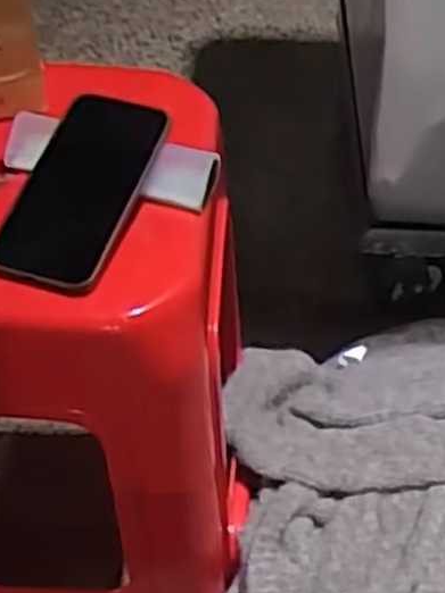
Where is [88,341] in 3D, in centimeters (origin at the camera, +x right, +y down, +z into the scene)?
(-8.6, 2.9, 56.9)

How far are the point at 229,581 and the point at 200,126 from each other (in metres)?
0.401

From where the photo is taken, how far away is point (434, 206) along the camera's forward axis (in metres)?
1.068

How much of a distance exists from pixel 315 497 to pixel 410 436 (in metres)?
0.112

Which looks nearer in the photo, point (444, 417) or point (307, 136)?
point (444, 417)

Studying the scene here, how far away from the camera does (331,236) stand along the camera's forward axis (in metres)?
1.260

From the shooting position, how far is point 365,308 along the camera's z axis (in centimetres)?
121.8

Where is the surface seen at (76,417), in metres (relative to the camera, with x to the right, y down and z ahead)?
(-0.099, 0.083, 0.602)

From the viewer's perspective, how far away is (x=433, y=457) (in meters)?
0.819

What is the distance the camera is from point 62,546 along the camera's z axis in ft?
3.098

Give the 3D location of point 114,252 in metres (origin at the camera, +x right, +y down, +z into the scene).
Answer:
(-0.071, -0.028, 0.594)

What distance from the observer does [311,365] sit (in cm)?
94.7

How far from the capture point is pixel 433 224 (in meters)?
1.090

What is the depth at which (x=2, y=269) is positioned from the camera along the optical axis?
0.574 meters

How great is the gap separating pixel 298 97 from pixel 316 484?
0.754 m

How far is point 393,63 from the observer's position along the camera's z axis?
3.087ft

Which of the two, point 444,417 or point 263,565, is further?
point 444,417

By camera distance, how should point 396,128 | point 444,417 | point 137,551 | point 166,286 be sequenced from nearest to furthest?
1. point 166,286
2. point 137,551
3. point 444,417
4. point 396,128

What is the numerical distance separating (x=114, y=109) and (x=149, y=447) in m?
0.235

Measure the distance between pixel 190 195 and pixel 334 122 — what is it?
2.339ft

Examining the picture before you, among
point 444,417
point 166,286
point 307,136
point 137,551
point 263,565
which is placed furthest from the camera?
point 307,136

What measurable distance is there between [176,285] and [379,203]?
55.2 centimetres

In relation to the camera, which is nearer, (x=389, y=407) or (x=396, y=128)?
(x=389, y=407)
